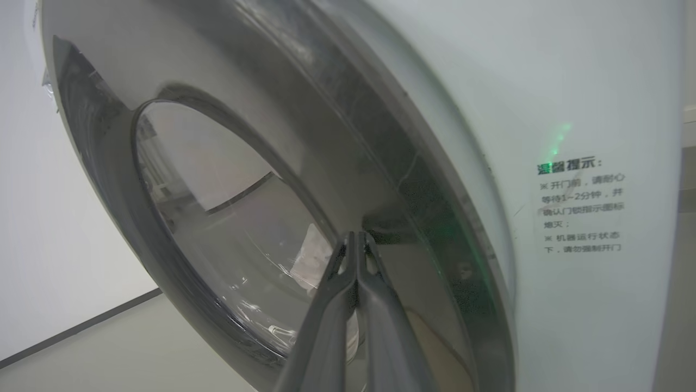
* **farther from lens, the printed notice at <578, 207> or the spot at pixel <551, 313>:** the spot at pixel <551, 313>
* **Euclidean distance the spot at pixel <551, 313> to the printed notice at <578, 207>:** 0.057 m
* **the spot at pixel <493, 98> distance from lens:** 0.098 m
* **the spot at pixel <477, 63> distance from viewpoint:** 0.096 m
